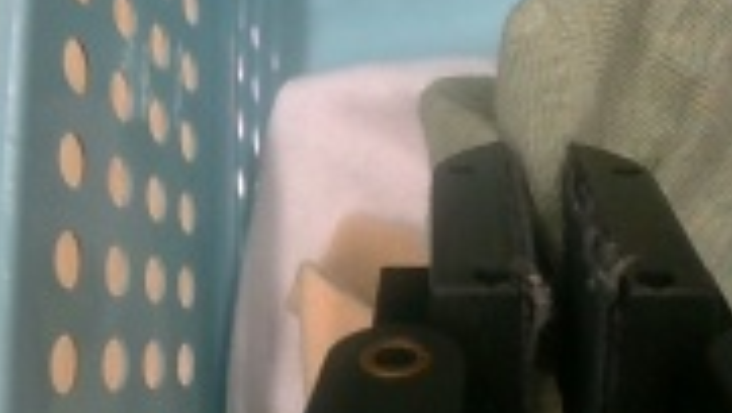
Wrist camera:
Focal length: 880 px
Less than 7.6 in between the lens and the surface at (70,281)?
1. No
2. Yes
2
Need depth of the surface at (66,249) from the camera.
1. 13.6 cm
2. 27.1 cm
1
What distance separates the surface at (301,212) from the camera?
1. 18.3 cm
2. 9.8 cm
1
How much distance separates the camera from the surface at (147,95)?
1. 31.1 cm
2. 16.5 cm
2
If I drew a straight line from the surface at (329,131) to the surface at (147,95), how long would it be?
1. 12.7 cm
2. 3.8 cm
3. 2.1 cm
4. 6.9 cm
2
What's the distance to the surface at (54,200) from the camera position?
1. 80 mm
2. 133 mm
2
